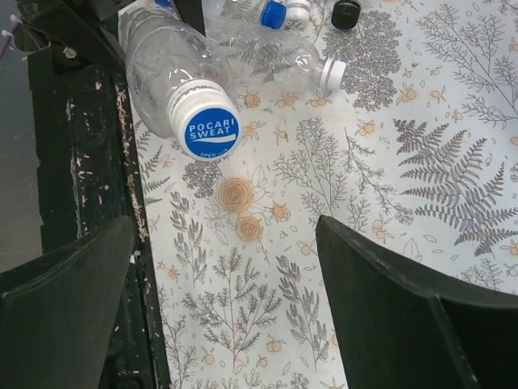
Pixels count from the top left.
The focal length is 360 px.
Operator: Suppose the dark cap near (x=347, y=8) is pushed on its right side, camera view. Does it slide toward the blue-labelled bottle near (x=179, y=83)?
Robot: yes
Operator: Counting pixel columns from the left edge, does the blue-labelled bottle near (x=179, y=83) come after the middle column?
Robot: no
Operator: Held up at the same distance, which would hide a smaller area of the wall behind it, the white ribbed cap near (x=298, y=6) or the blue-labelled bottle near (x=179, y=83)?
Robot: the white ribbed cap
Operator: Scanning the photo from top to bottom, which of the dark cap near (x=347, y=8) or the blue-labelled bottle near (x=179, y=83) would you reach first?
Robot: the dark cap
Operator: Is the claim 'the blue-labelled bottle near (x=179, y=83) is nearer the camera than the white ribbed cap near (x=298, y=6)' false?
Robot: no
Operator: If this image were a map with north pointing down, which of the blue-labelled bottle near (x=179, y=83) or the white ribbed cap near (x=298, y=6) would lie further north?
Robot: the blue-labelled bottle
